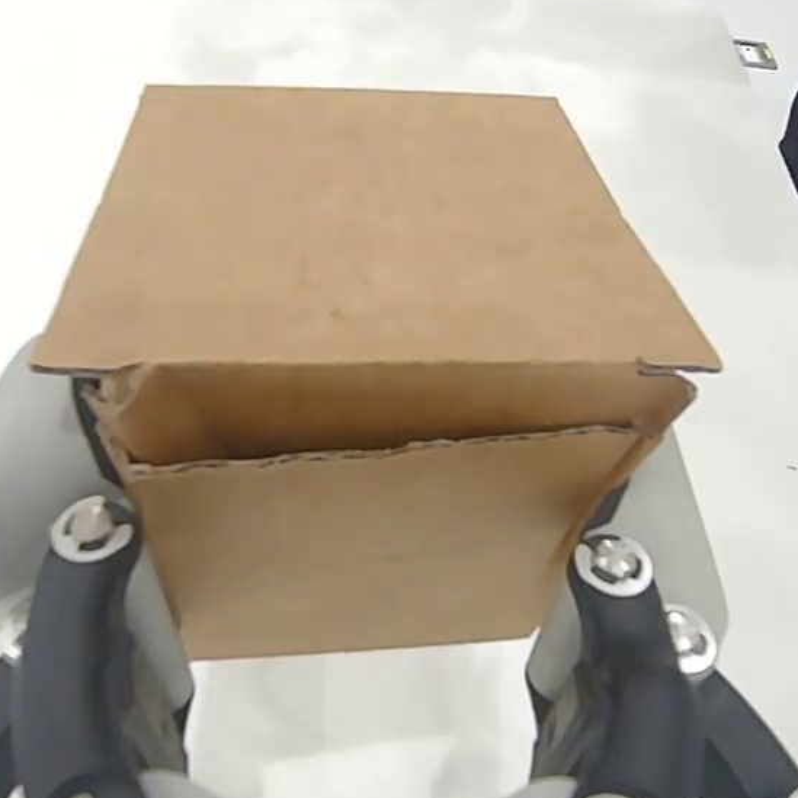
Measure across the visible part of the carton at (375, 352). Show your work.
Real span: about 10.8 cm
Edges: (375, 90), (375, 647)
Span in pixels = 647 - 90 = 557 px
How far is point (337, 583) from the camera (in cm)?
11.6
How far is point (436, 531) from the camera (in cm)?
10.5
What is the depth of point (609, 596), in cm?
8.3
